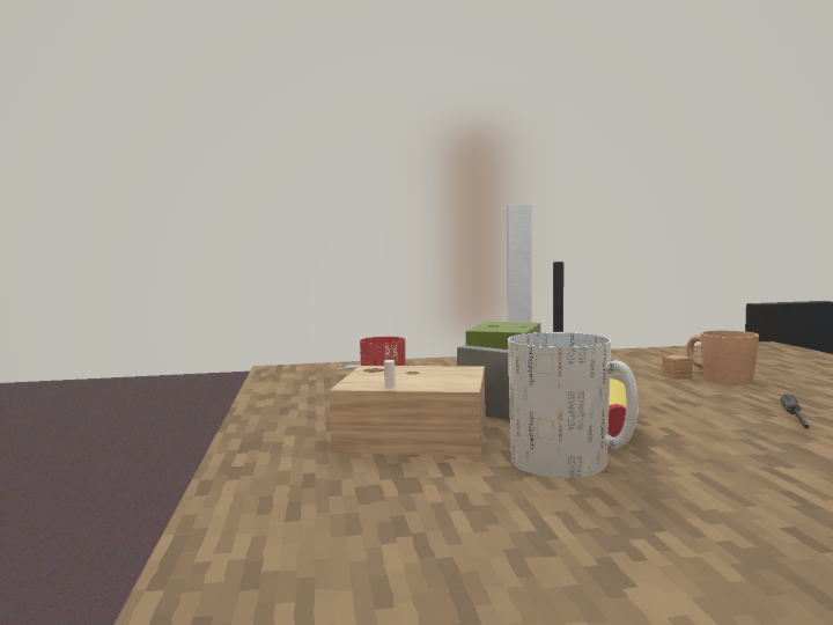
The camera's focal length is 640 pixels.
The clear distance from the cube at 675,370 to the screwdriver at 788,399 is 0.172 m.
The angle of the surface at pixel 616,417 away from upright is 0°.
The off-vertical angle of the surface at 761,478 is 90°.
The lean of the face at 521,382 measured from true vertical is 1°.
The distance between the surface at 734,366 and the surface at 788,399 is 0.147 m.
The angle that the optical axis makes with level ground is 6°.
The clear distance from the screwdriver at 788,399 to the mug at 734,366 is 0.114 m.
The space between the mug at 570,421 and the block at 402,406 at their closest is 0.029 m.
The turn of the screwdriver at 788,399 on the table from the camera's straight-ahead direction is 22°.
